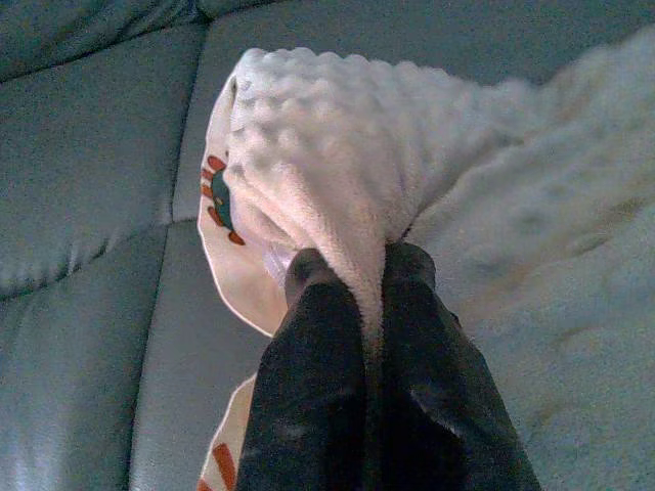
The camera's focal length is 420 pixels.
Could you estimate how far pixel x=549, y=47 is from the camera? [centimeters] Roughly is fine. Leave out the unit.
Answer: 32
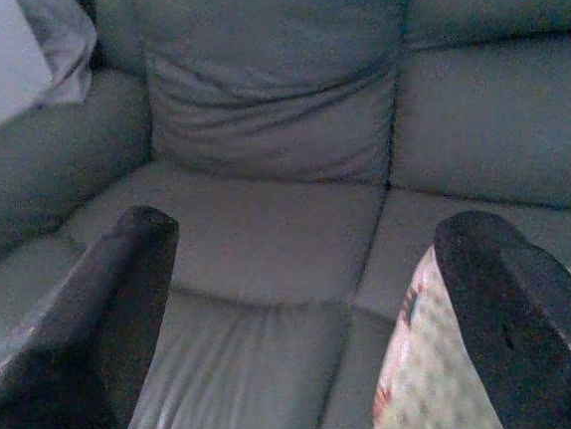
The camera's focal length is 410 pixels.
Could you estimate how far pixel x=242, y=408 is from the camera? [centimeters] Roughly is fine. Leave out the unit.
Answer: 44
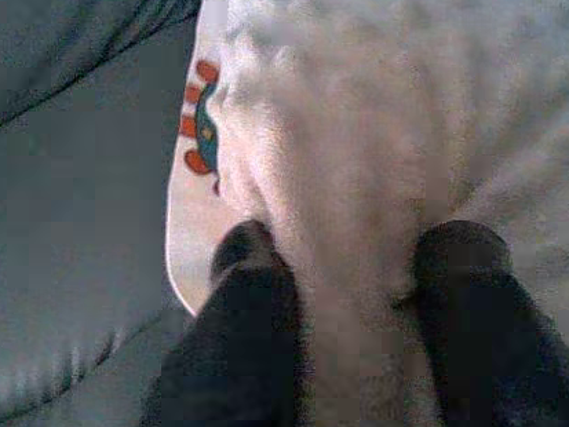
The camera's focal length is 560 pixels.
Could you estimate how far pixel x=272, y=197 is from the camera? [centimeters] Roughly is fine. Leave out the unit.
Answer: 9
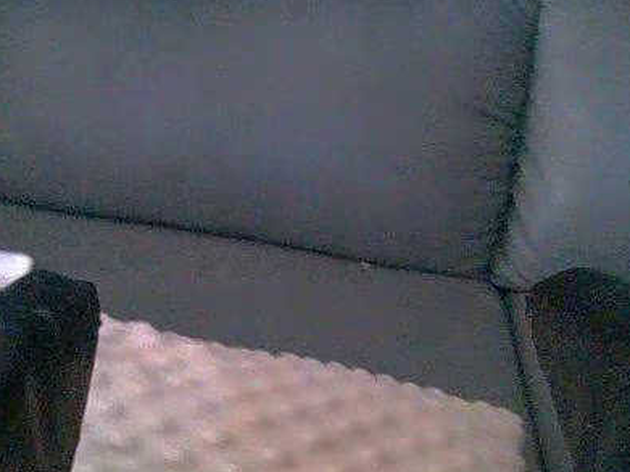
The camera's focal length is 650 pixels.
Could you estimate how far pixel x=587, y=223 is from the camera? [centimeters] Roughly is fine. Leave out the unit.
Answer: 57
